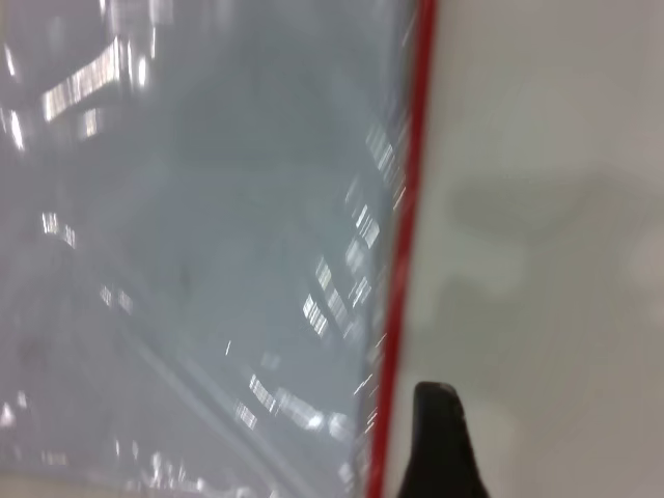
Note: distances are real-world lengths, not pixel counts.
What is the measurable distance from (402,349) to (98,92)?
0.213m

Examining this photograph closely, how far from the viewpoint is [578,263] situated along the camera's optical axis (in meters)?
0.319

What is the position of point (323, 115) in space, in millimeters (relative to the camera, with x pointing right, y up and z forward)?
(-2, 72, 326)

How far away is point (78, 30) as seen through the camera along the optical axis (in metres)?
0.338

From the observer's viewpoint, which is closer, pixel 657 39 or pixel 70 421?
pixel 657 39

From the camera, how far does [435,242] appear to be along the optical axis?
327mm

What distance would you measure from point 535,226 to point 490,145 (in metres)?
0.047

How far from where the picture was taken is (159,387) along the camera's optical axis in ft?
1.160

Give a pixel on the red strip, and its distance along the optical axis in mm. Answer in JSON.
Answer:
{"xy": [405, 239], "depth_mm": 329}

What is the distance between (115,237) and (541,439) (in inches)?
9.90

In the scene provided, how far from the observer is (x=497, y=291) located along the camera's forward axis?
32.6 cm

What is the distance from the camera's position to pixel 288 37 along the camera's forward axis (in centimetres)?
32.3

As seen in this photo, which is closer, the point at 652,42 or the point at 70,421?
the point at 652,42

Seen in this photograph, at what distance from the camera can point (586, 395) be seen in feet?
1.070

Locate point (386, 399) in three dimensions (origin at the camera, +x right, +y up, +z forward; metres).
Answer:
(0.032, -0.078, 0.338)

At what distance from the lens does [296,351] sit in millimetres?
342

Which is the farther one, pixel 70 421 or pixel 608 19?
pixel 70 421

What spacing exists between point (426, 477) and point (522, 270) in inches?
9.78
